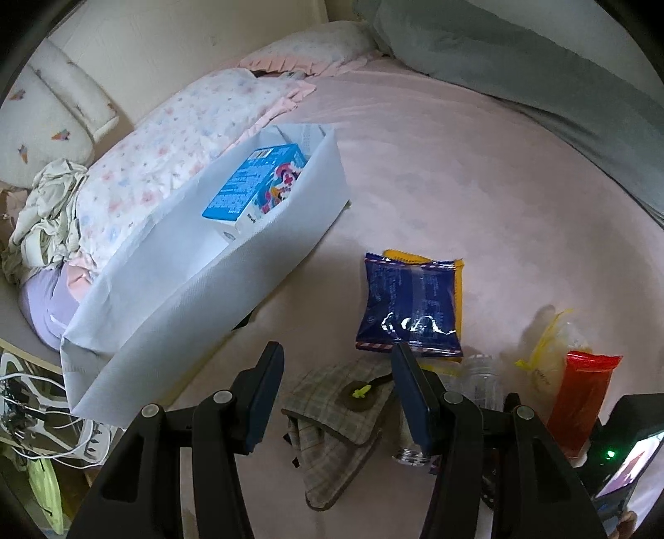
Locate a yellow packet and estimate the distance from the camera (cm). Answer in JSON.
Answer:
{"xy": [458, 294], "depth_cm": 21.0}

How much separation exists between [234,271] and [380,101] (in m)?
0.469

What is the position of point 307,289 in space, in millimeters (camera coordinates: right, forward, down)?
(-28, 255, 7)

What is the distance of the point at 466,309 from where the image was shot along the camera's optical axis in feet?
0.716

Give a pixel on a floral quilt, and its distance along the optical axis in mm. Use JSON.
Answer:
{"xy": [166, 154], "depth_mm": 368}

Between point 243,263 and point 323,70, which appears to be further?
point 323,70

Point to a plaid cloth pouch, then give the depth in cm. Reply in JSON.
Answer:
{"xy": [336, 419], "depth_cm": 15.4}

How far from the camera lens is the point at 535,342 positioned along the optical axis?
18.8 cm

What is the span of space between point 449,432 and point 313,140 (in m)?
0.267

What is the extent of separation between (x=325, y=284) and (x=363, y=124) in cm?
30.9

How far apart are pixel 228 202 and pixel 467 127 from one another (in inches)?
16.28

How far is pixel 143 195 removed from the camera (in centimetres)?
31.2

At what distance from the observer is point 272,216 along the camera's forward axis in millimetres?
168

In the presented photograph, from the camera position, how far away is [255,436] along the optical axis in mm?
68

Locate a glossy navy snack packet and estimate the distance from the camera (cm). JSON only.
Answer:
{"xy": [411, 307], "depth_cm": 18.8}

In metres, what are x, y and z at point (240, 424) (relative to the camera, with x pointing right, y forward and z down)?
(-0.029, 0.065, 0.044)

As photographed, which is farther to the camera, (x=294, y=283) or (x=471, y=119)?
(x=471, y=119)

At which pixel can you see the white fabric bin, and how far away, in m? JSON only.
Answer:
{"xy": [199, 299], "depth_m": 0.155}

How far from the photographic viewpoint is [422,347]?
17.7 cm

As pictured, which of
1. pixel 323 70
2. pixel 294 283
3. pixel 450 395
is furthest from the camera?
pixel 323 70

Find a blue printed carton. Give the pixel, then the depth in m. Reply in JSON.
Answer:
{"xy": [257, 183], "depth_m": 0.205}

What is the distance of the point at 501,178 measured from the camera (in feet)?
0.935

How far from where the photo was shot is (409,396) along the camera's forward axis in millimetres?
85
